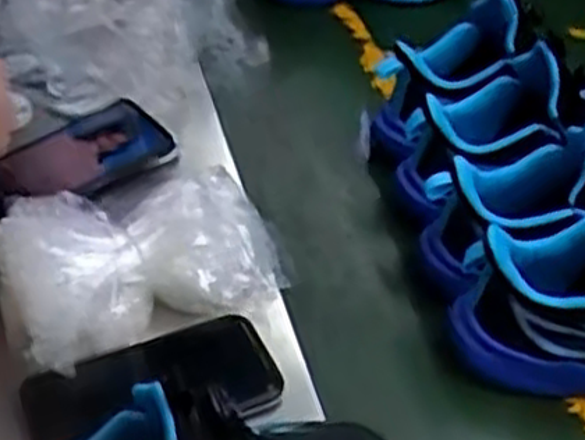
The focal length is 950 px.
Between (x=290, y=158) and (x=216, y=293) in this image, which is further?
(x=290, y=158)

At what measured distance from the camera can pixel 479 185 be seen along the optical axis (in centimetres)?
71.8

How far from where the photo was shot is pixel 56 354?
0.632 meters

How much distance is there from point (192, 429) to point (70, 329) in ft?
0.670

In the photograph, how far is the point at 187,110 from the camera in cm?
90.9

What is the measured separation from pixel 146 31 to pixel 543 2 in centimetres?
45.8

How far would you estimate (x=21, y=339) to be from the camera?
66.0cm

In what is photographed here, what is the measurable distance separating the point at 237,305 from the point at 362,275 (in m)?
0.140

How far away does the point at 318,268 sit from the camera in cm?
79.3

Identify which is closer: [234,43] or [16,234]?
[16,234]

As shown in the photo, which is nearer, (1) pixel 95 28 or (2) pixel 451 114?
(2) pixel 451 114

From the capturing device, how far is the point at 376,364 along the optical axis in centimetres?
69.4

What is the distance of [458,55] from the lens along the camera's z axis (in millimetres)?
852

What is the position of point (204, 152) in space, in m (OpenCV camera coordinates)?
(-0.082, -0.062, 0.876)

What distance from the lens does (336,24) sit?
1.072m

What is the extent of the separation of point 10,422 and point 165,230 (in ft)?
0.575

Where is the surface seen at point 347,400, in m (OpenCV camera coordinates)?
(0.038, 0.124, 0.659)

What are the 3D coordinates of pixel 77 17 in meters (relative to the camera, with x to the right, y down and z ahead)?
(-0.204, -0.192, 0.894)

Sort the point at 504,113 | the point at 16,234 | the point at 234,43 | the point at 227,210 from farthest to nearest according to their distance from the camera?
the point at 234,43 > the point at 504,113 > the point at 227,210 > the point at 16,234

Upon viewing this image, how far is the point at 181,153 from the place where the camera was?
2.737ft

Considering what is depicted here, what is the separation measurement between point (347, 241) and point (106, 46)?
0.324m

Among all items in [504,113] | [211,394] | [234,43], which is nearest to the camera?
[211,394]

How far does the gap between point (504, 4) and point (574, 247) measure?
267 millimetres
